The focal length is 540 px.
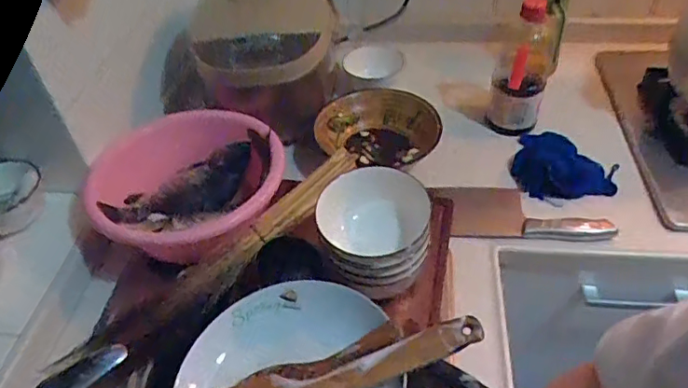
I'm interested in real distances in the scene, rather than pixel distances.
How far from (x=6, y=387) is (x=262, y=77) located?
496mm

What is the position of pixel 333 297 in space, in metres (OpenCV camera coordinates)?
(-0.012, 0.113, 0.594)

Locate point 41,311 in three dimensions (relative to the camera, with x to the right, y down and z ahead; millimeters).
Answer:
(-370, 143, 663)

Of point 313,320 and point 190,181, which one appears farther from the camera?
point 190,181

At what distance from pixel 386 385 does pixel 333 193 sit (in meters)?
0.213

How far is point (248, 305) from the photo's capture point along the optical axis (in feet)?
1.972

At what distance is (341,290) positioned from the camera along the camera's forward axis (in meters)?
0.593

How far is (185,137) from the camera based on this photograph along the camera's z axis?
0.771 m

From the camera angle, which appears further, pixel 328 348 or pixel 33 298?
pixel 33 298

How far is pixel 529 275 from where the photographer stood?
802 millimetres

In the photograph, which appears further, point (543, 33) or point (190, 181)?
point (543, 33)

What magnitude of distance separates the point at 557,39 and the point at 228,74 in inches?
21.66

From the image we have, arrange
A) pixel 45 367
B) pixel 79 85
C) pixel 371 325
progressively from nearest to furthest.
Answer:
pixel 371 325
pixel 45 367
pixel 79 85

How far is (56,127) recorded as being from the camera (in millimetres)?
692

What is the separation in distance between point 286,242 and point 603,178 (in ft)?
1.600

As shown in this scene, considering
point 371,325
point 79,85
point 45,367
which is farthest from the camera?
point 79,85

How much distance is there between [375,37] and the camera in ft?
3.366

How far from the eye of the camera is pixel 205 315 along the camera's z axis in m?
0.685

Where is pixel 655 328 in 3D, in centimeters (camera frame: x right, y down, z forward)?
(17.9, 7.7, 31.1)

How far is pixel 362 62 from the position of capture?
0.997 meters

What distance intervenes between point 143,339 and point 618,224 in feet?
2.097

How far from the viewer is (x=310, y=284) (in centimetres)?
60.3

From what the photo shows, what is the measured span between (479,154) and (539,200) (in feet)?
0.412
